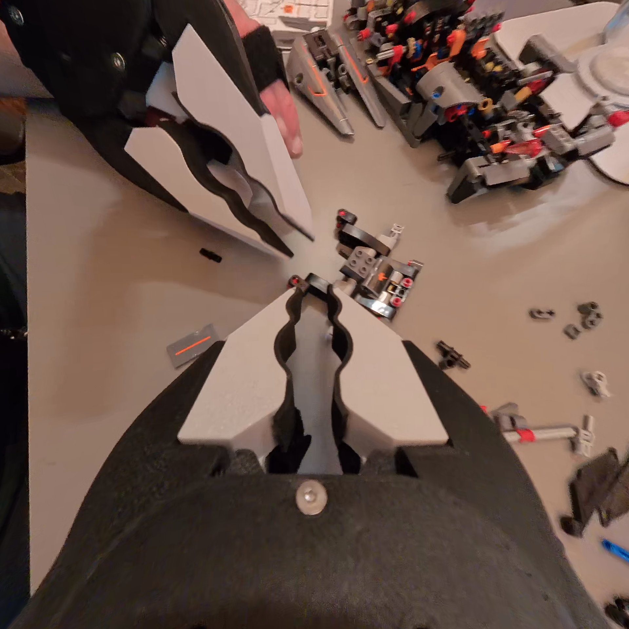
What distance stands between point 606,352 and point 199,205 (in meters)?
0.280

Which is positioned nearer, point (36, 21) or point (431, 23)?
point (36, 21)

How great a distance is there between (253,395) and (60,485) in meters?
0.168

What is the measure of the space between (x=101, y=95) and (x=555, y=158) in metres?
0.281

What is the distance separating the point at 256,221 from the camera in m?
0.159

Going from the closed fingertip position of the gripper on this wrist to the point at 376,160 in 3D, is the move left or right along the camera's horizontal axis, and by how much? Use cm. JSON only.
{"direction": "right", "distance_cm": 5.3}

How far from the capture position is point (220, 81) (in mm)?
116

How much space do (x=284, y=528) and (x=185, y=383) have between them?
0.159ft

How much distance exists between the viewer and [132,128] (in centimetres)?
13.3

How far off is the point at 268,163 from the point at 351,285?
8.7 cm

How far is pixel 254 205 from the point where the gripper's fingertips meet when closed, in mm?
106

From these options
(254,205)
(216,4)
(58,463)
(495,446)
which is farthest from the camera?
(254,205)

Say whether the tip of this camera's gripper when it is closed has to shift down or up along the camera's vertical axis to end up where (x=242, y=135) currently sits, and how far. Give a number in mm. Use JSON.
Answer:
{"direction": "up", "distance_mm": 71}

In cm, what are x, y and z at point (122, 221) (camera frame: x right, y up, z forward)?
(-14.9, 7.2, 20.5)

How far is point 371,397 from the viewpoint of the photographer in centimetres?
7.4

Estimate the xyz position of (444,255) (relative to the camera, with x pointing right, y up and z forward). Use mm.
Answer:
(99, 45, 201)

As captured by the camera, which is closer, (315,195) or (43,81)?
(43,81)

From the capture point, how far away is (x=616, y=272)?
0.652ft

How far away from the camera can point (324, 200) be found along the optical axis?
0.705 feet

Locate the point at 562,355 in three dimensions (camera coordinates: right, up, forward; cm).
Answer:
(16.8, -2.8, 17.9)

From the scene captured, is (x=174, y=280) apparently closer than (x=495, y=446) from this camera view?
No

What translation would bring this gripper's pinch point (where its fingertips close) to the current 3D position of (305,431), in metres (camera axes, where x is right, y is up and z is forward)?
(-0.006, -0.087, 0.010)

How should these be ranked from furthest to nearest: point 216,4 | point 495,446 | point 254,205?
point 254,205
point 216,4
point 495,446

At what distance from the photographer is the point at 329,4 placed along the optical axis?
0.291 metres

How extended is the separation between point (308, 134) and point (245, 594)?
0.282 metres

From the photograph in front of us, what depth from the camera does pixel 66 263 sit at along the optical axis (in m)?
0.193

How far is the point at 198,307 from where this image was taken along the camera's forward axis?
0.186 metres
